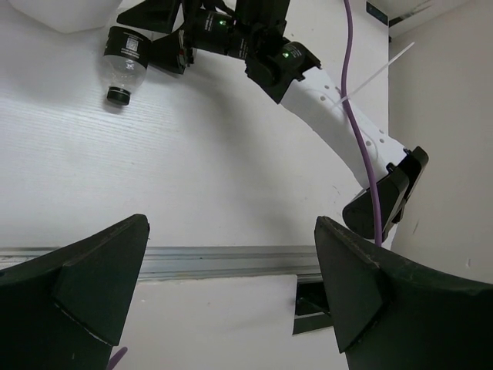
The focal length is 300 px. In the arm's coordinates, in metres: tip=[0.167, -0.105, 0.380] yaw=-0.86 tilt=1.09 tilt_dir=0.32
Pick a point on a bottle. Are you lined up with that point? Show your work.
Bottle: at (123, 58)
Going straight down, the gripper lands at: (94, 214)
Offset right in the image ≈ 0.021 m
Offset up in the image ≈ 0.226 m
Image right, in the arm's axes = (cos(yaw), sin(yaw)) = (cos(-0.86), sin(-0.86)) = (0.652, -0.758)
Image up, in the arm's axes = (-sin(yaw), cos(yaw)) = (0.758, 0.652)
Move = offset right × image right + offset up × image up = 0.021 × (0.652, -0.758) + 0.226 × (0.758, 0.652) = (0.185, 0.131) m
Target = tip + move = (0.167, -0.105) + (0.185, 0.131) = (0.352, 0.026) m
Distance to move = √(0.185² + 0.131²) = 0.227 m
Lined up (within 0.02 m)? 0.227 ≥ 0.02, so no
